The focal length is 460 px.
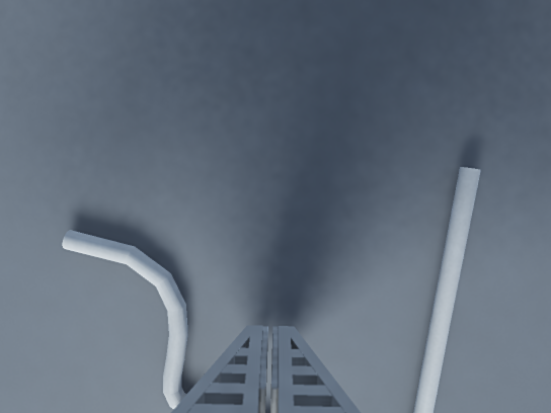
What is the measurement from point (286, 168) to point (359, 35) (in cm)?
3.4

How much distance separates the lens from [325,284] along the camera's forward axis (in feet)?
0.36

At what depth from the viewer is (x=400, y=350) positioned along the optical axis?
113mm

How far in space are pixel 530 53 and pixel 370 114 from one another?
38 mm

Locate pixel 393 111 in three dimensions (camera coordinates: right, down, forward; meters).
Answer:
(0.027, -0.022, 0.106)

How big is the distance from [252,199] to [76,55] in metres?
0.05

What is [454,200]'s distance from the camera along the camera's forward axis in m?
0.11

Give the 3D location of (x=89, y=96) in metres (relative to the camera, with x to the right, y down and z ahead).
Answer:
(-0.043, -0.025, 0.106)

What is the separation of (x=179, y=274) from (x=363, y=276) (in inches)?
1.74

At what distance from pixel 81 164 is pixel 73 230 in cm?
1.6

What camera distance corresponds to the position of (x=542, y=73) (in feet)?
0.34

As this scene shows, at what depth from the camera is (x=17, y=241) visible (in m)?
0.11

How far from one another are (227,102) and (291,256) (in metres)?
0.04

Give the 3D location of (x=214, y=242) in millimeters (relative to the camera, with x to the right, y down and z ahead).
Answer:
(-15, 9, 110)

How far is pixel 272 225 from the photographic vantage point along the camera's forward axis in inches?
4.30

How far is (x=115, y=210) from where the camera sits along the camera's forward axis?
10.9cm

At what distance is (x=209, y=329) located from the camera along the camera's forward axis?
11.3 centimetres

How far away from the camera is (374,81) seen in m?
0.10
